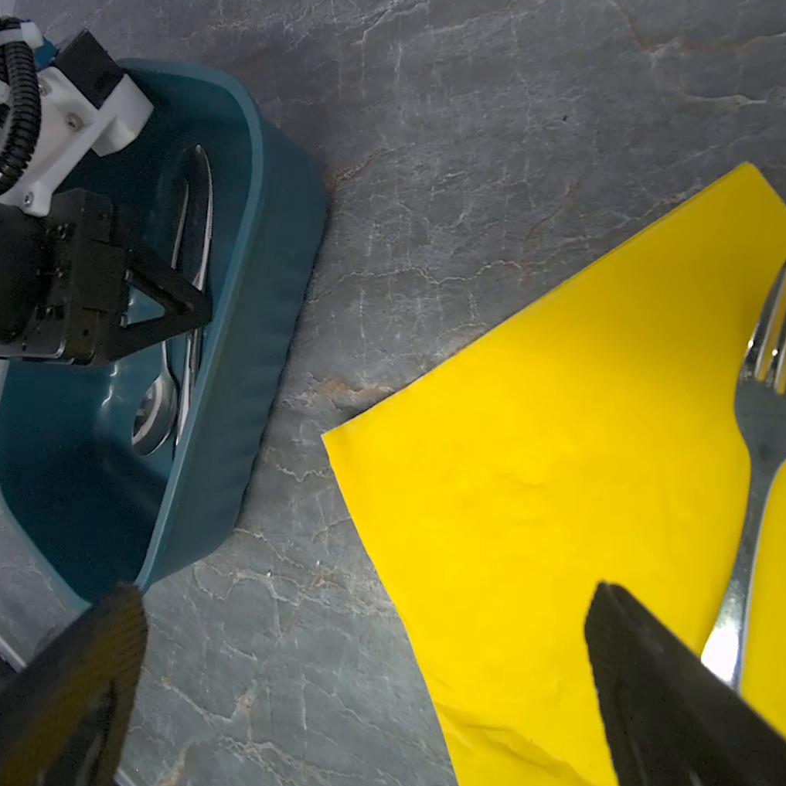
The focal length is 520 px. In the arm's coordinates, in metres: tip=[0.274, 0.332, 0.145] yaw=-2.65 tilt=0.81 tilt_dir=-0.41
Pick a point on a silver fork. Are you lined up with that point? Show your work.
Silver fork: at (781, 403)
Where the gripper would land, going straight down: (541, 494)
Gap right in the picture ≈ 0.077 m
Gap up in the picture ≈ 0.033 m
Picture right, in the arm's axes = (cos(yaw), sin(yaw)) = (cos(-2.65), sin(-2.65)) = (-0.882, -0.472)
Picture up, in the arm's axes = (-sin(yaw), cos(yaw)) = (0.472, -0.882)
Move = gap right * picture right + gap up * picture up = 0.077 * (-0.882, -0.472) + 0.033 * (0.472, -0.882) = (-0.052, -0.065) m
New position = tip + move = (0.274, 0.332) + (-0.052, -0.065) = (0.222, 0.267) m
Distance to move = sqrt((-0.052)^2 + (-0.065)^2) = 0.083 m
Lined up (within 0.02 m)? 0.083 >= 0.02, so no
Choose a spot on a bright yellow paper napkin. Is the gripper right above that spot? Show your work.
Bright yellow paper napkin: at (549, 471)
Where the gripper would land, going straight down: (541, 494)
Gap right in the picture ≈ 0.003 m
Gap up in the picture ≈ 0.008 m
Picture right, in the arm's axes = (cos(yaw), sin(yaw)) = (cos(-2.65), sin(-2.65)) = (-0.882, -0.472)
Picture up, in the arm's axes = (-sin(yaw), cos(yaw)) = (0.472, -0.882)
Move = gap right * picture right + gap up * picture up = 0.003 * (-0.882, -0.472) + 0.008 * (0.472, -0.882) = (0.001, -0.008) m
New position = tip + move = (0.274, 0.332) + (0.001, -0.008) = (0.275, 0.324) m
Distance to move = sqrt(0.001^2 + (-0.008)^2) = 0.008 m
Lined up (within 0.02 m)? 0.008 < 0.02, so yes
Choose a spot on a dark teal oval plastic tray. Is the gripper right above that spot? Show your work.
Dark teal oval plastic tray: at (117, 515)
Where the gripper would land, going straight down: (541, 494)
Gap right in the picture ≈ -0.246 m
Gap up in the picture ≈ -0.031 m
Picture right, in the arm's axes = (cos(yaw), sin(yaw)) = (cos(-2.65), sin(-2.65)) = (-0.882, -0.472)
Picture up, in the arm's axes = (-sin(yaw), cos(yaw)) = (0.472, -0.882)
Move = gap right * picture right + gap up * picture up = -0.246 * (-0.882, -0.472) + (-0.031) * (0.472, -0.882) = (0.202, 0.143) m
New position = tip + move = (0.274, 0.332) + (0.202, 0.143) = (0.476, 0.475) m
Distance to move = sqrt(0.202^2 + 0.143^2) = 0.247 m
Lined up (within 0.02 m)? 0.247 >= 0.02, so no
